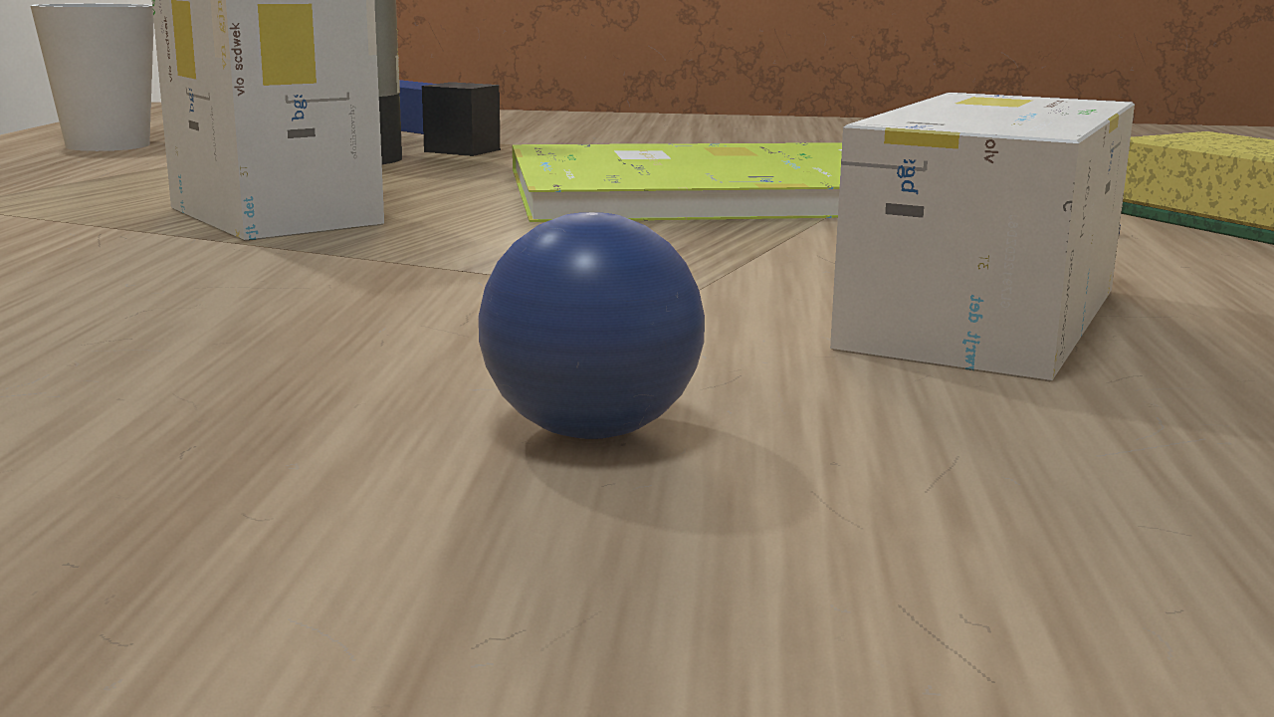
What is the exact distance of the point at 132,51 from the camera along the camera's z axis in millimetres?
802

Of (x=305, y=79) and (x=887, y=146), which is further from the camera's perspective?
(x=305, y=79)

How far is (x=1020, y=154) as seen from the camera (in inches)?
14.40

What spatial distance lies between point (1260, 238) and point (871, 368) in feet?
0.95

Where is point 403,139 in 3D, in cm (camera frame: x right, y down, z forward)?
(-15.9, -14.9, 88.1)

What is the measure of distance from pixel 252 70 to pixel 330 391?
0.758 feet

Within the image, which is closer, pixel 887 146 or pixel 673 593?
pixel 673 593

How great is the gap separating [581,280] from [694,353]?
0.04 metres

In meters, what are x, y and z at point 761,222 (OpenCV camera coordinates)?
(0.059, -0.064, 0.610)

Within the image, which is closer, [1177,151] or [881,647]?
[881,647]

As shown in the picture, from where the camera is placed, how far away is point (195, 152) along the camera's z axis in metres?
0.58

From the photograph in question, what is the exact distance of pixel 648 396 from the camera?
1.008ft

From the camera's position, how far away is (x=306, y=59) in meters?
0.55

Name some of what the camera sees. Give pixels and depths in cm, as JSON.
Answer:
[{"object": "ball", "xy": [591, 326], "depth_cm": 29.7}, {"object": "block", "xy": [461, 119], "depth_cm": 80.6}]

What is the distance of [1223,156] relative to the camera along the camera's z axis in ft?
1.94

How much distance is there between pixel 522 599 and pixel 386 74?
0.57 metres

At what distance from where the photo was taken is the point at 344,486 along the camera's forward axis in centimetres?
29.7

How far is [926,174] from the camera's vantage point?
37.9cm
